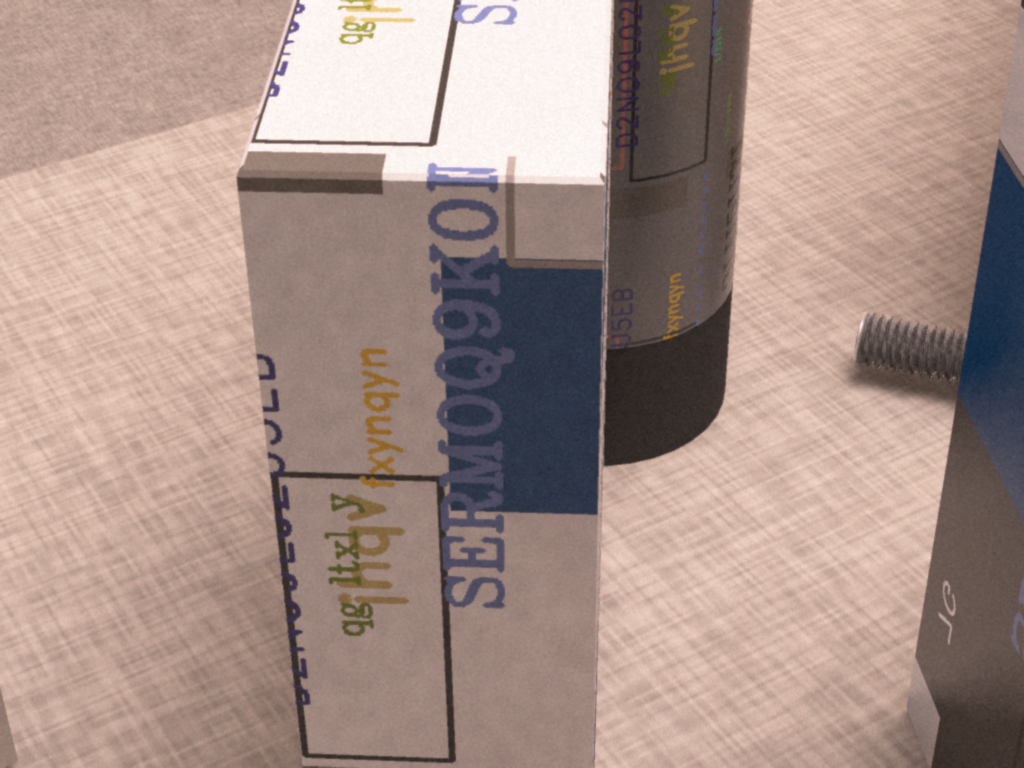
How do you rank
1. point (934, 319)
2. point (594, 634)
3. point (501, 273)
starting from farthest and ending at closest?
point (934, 319), point (594, 634), point (501, 273)

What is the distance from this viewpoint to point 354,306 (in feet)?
0.971

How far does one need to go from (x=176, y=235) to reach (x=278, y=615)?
0.183 metres

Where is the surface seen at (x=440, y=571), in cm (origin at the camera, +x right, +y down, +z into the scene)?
(-1.2, 3.2, 32.8)

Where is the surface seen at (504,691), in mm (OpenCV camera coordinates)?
(-1, 55, 345)

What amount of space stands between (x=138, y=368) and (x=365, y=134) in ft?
0.969

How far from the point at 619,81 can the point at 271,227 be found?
0.189m

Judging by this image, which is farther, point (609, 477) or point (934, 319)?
point (934, 319)

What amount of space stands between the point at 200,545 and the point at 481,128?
24.4 cm

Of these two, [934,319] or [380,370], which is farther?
[934,319]

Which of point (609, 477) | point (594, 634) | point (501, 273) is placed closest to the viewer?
point (501, 273)

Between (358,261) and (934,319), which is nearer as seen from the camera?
(358,261)

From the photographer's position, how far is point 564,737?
1.153ft

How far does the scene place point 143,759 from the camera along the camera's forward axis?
45.0 cm

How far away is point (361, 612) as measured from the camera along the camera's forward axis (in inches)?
13.20

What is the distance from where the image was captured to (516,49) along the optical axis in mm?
312

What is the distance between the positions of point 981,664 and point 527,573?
4.83 inches

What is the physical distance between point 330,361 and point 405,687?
0.073 metres

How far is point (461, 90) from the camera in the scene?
30.1cm

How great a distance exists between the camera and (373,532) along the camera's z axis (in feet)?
1.062

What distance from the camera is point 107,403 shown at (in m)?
0.558

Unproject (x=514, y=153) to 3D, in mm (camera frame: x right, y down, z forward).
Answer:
(0, -34, 286)

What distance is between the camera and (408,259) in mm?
290
